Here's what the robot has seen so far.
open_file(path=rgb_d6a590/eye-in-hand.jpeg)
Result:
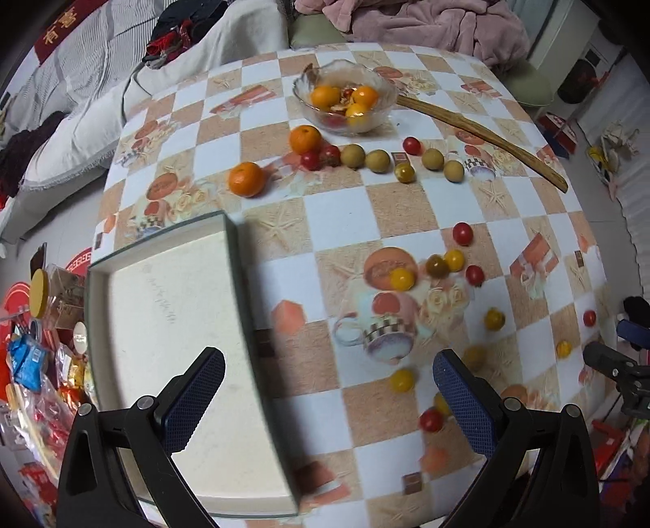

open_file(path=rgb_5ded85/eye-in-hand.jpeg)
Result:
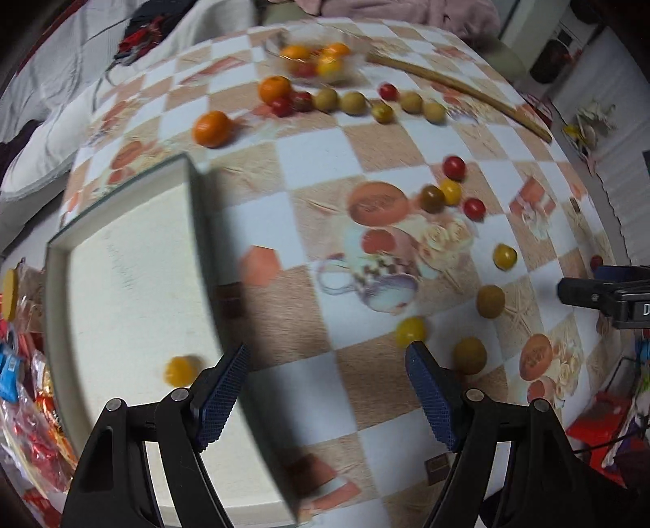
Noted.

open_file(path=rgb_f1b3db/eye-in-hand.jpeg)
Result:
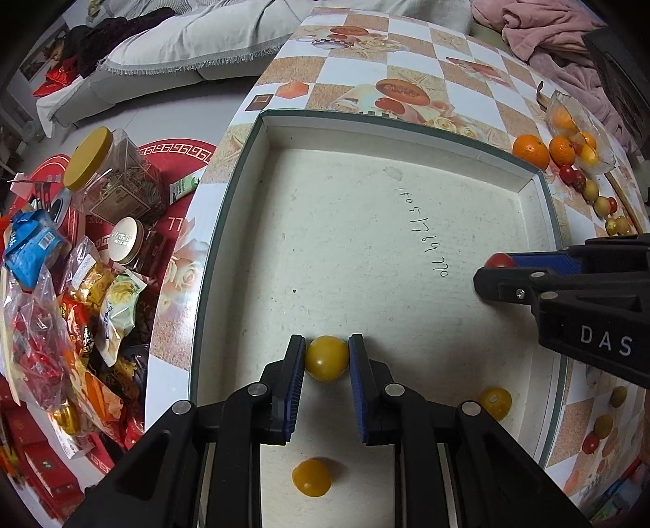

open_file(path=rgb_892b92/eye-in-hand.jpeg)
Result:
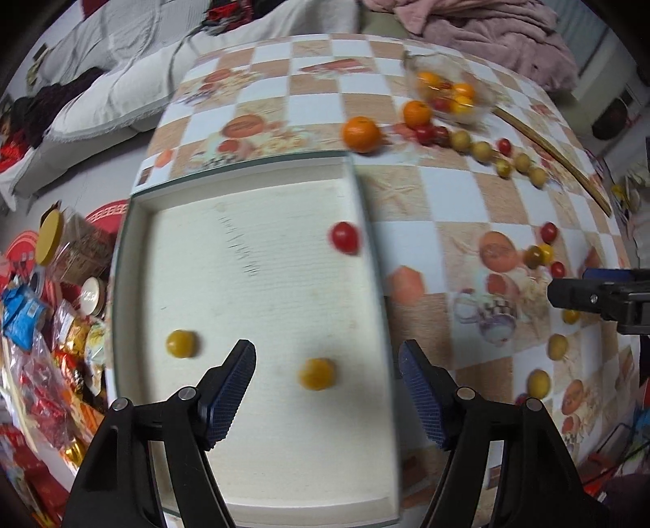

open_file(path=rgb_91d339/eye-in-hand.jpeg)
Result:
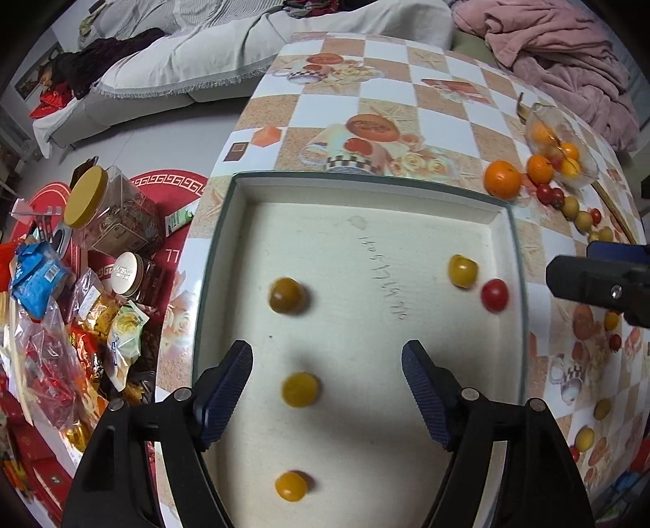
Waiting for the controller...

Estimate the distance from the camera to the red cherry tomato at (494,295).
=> 14.8cm
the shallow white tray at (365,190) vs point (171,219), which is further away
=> point (171,219)
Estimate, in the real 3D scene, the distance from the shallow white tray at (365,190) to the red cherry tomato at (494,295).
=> 11.8cm
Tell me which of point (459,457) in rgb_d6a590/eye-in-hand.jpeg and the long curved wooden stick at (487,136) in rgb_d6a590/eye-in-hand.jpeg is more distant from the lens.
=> the long curved wooden stick at (487,136) in rgb_d6a590/eye-in-hand.jpeg
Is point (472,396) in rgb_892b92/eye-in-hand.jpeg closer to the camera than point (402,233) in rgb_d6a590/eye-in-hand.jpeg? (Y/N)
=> Y
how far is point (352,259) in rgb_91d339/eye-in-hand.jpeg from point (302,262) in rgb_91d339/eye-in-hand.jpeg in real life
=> 3.4cm
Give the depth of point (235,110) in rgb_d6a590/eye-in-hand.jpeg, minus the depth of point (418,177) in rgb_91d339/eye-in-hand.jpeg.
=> 9.6cm
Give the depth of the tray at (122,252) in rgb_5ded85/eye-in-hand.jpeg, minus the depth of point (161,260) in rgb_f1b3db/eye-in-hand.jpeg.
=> -16.9cm
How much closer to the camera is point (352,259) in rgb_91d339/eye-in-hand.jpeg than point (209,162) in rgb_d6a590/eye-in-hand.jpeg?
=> 9.7cm
